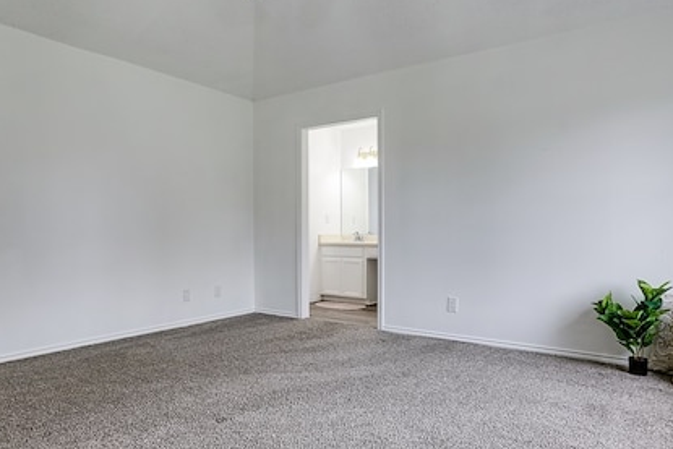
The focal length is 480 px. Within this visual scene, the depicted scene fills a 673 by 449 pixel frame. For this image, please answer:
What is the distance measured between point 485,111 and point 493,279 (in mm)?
1344

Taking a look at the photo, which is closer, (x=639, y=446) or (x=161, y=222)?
(x=639, y=446)

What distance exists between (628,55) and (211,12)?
10.1 ft

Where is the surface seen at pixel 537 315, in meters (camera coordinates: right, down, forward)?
(1.51, 0.69, 3.69)

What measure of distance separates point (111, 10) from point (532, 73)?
3167 millimetres

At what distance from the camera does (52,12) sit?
3.35 m

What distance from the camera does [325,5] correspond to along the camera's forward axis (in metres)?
3.79

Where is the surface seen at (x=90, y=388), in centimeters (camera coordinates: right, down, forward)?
(-145, 96, 277)

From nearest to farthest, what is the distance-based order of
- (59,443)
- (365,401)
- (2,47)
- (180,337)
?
(59,443) → (365,401) → (2,47) → (180,337)

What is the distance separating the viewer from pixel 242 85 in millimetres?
4955

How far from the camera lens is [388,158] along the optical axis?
14.3 ft

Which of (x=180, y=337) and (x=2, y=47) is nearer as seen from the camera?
(x=2, y=47)

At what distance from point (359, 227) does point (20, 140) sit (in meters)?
4.35

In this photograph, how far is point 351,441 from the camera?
2097 mm

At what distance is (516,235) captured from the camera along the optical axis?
149 inches

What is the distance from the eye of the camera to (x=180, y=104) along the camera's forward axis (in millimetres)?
4601

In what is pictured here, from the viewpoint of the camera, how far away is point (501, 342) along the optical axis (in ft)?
12.6

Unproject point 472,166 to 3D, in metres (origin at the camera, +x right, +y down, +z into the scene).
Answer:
(1.10, -0.47, 3.98)

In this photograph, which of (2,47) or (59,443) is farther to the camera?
(2,47)

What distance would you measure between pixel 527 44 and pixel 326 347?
279 cm

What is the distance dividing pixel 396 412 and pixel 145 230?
112 inches

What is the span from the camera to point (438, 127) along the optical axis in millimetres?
4146

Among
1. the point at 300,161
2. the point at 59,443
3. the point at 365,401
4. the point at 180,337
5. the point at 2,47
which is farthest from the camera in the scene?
the point at 300,161
